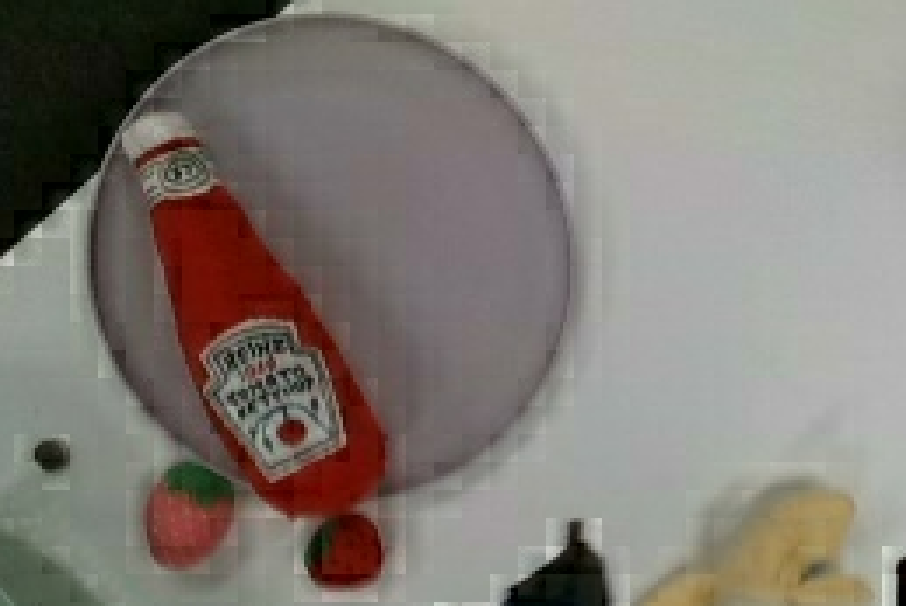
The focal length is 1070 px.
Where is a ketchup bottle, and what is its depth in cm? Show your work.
Position in the image: (253, 345)
Edges: (184, 349), (295, 283)
Size in the image = √((295 − 184)² + (349 − 283)²) = 129 px
Real size ≈ 5.9 cm
Distance from the camera = focal length × real size / size in the image = 1070 × 5.9 / 129 = 48.9 cm
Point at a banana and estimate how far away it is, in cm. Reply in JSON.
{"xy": [771, 572], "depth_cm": 56.9}
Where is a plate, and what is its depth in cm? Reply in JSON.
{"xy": [369, 215], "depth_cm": 55.2}
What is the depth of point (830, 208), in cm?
57.0
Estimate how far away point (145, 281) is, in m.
0.552
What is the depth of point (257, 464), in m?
0.502
